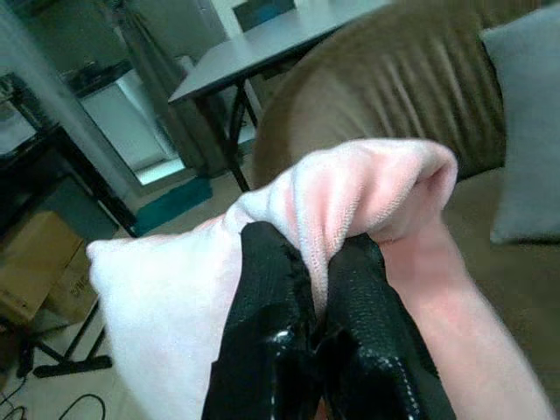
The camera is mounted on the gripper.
farther from viewpoint the spot at pixel 434,292 vs the spot at pixel 355,212 = the spot at pixel 434,292
the spot at pixel 397,50 depth value = 694mm
farther from viewpoint the spot at pixel 263,111 vs the spot at pixel 446,302 = the spot at pixel 263,111
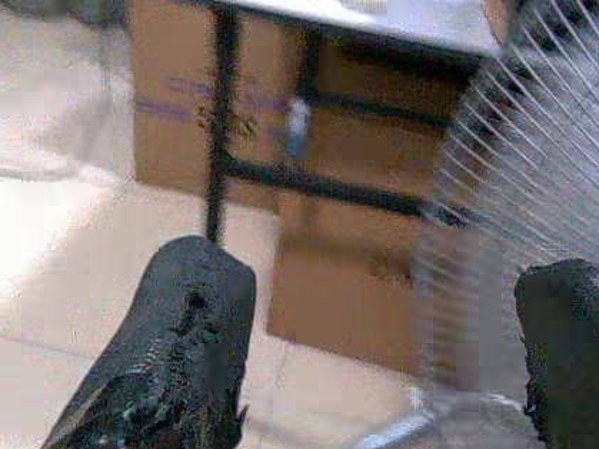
farther from viewpoint the spot at pixel 486,39 vs the spot at pixel 100,371 = the spot at pixel 486,39
the spot at pixel 153,299 depth value = 78mm
farther from viewpoint the spot at pixel 169,279 vs the spot at pixel 429,429 = the spot at pixel 429,429
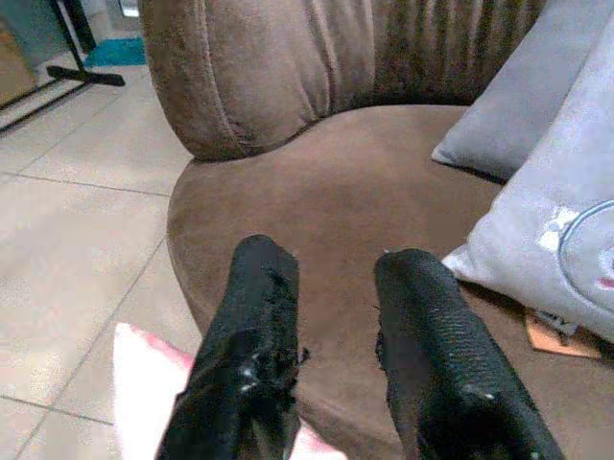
farther from viewpoint the spot at pixel 145,252 vs the spot at pixel 551,84 = the spot at pixel 145,252
the spot at pixel 332,423 depth value = 300mm
farther from viewpoint the spot at pixel 506,261 vs the spot at pixel 427,138 = the spot at pixel 427,138
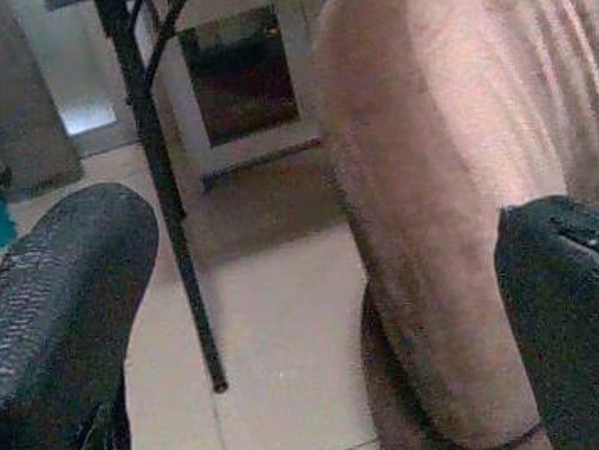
farther from viewpoint the spot at pixel 460,279 vs the spot at pixel 435,425 = the spot at pixel 435,425
the spot at pixel 435,5 depth value = 625mm
farther from viewpoint the spot at pixel 571,351 vs the spot at pixel 369,91 = the spot at pixel 369,91
